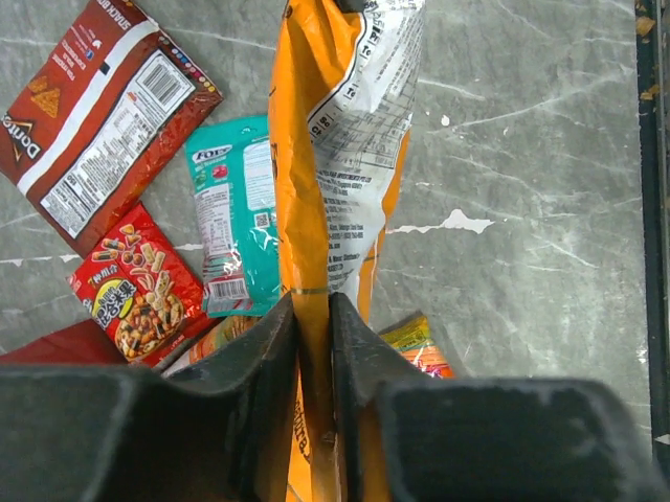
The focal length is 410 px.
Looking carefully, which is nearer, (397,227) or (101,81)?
(397,227)

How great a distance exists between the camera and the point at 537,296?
31.8cm

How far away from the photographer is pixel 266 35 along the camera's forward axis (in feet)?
1.192

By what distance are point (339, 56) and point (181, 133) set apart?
310mm

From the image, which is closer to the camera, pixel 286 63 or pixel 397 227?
pixel 286 63

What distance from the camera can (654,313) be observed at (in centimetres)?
29.8

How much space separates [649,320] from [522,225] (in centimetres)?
11.3

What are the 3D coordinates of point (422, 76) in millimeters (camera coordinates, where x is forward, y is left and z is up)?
(329, -71, 143)

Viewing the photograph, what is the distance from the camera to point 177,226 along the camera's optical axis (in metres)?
0.403

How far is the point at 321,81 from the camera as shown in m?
0.114

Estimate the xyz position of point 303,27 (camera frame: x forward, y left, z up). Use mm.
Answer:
(106, 8, 59)

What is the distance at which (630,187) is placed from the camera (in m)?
0.296

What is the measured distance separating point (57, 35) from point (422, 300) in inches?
18.20

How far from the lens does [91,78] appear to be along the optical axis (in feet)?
1.285

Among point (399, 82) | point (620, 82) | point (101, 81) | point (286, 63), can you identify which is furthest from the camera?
point (101, 81)

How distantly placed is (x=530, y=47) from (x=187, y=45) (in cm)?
30.1

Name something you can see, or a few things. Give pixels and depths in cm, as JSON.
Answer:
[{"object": "bag", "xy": [339, 145], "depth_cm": 13.2}, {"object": "teal packet", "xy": [237, 230], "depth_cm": 34.5}, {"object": "small red packet", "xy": [136, 289], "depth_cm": 38.4}]

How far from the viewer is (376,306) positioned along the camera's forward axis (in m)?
0.353
